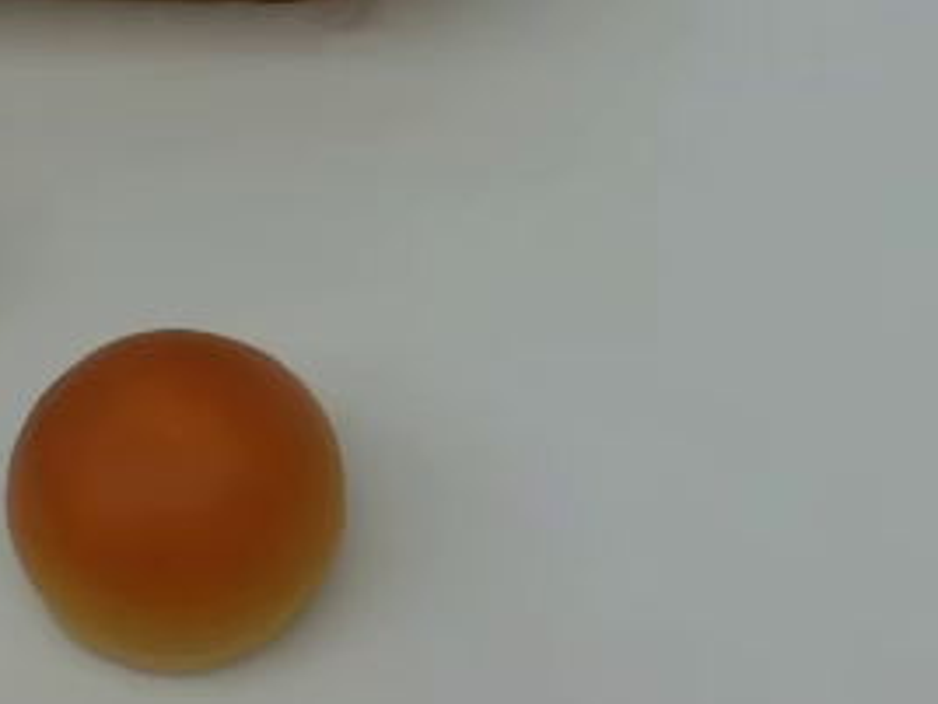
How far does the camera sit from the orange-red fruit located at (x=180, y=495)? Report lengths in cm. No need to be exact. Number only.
39

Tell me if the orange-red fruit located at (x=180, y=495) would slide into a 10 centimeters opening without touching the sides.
yes

